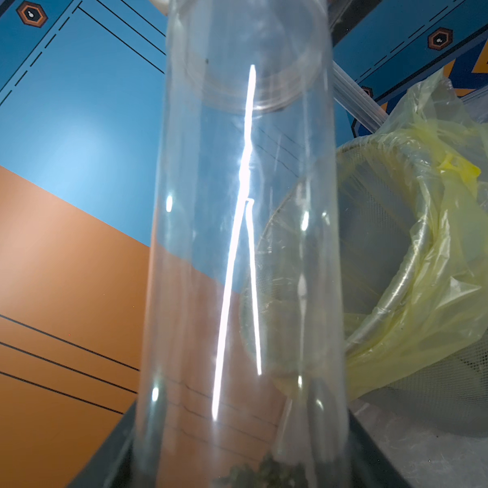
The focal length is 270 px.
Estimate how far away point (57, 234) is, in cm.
48.4
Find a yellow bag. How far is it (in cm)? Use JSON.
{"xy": [476, 185], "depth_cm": 17.9}
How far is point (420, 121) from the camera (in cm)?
24.5
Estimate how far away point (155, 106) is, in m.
0.571
